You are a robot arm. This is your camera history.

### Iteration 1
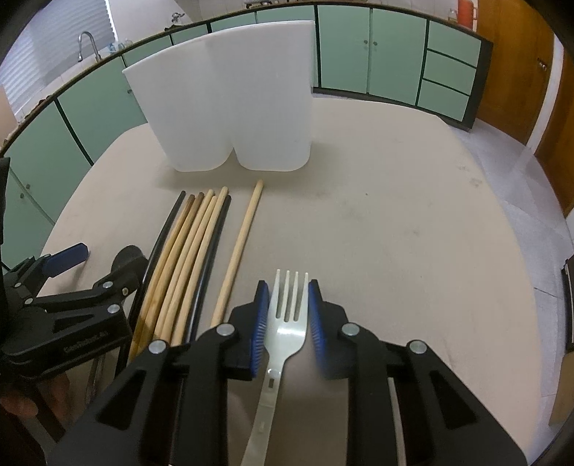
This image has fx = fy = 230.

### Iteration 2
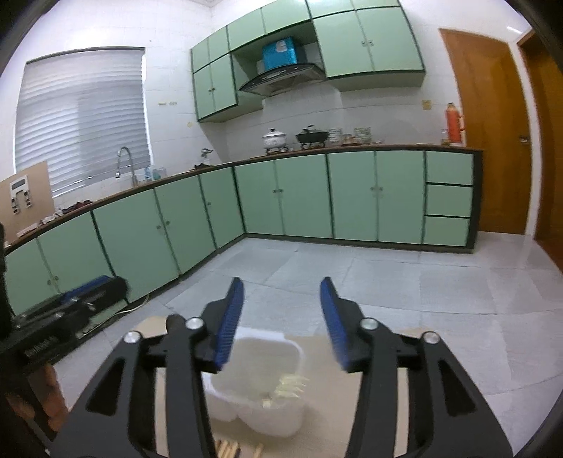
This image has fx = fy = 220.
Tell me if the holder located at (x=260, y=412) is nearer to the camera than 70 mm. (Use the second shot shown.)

No.

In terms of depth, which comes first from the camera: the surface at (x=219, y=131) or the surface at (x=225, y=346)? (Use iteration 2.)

The surface at (x=225, y=346).

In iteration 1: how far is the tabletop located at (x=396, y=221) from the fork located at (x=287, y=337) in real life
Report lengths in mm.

112 mm.

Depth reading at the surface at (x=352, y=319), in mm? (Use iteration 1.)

118 mm.

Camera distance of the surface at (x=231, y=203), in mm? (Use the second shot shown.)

2006 mm.

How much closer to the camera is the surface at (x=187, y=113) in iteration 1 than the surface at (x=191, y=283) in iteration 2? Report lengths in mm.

1332 mm.

